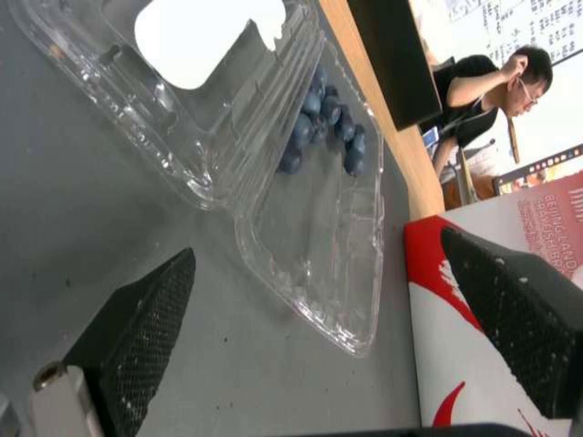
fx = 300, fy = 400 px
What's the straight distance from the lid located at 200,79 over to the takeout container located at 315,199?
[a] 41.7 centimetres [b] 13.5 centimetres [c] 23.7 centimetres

b

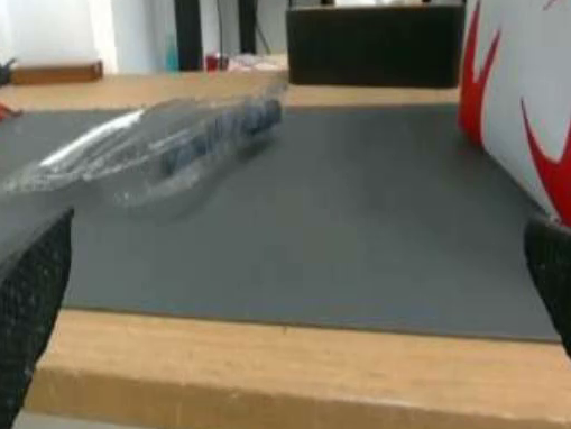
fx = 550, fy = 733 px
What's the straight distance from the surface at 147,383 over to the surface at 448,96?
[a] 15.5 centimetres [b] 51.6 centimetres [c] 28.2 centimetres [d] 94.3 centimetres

b

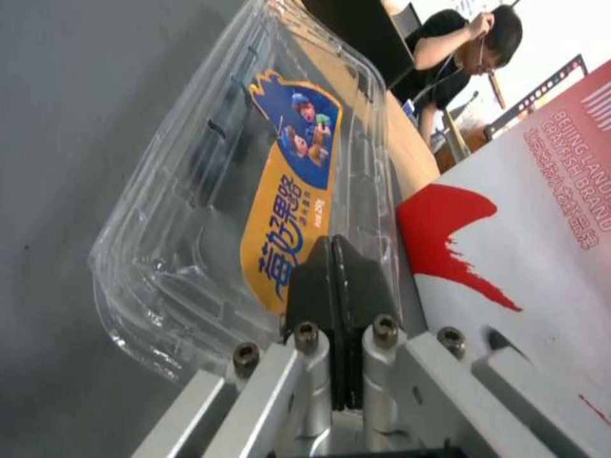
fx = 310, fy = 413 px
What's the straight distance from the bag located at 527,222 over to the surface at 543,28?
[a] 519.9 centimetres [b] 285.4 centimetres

b

